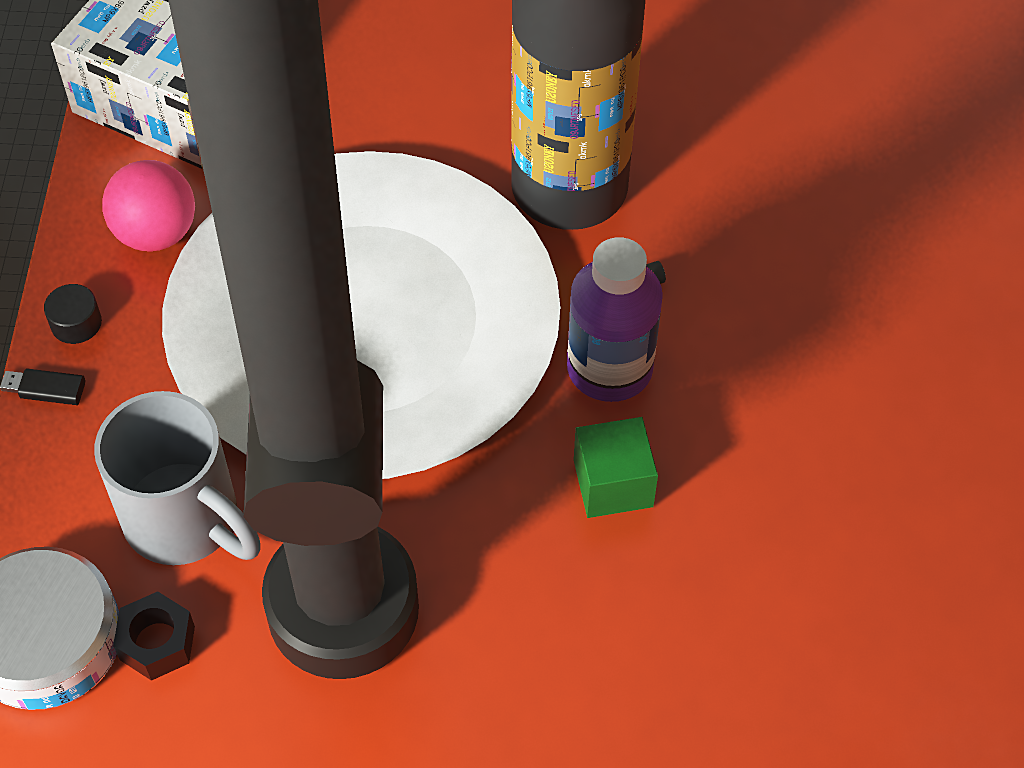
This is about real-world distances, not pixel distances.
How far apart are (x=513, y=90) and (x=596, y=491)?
0.250 m

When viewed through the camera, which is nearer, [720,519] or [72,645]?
[72,645]

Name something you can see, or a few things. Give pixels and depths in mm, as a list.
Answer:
- mug (164, 460): 1057 mm
- bottle (614, 322): 1024 mm

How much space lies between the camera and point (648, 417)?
1086mm

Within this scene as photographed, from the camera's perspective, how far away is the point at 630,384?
3.539ft

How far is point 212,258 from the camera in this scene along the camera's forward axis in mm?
1131

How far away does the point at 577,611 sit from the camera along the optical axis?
3.342 ft

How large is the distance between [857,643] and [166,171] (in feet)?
1.643

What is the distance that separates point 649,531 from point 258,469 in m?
0.292

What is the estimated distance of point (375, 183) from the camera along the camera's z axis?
1.163 meters

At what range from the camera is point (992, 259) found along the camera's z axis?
1.148 metres

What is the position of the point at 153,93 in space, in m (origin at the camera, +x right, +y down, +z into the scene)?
(-0.225, -0.182, 1.139)

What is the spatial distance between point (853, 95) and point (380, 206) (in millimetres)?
329

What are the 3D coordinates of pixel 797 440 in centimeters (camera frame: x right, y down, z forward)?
(16.9, 3.4, 107.8)

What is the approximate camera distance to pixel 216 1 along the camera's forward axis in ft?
1.883

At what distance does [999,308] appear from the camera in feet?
3.701

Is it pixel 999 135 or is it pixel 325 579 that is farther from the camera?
pixel 999 135

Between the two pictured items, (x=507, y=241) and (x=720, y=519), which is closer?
(x=720, y=519)
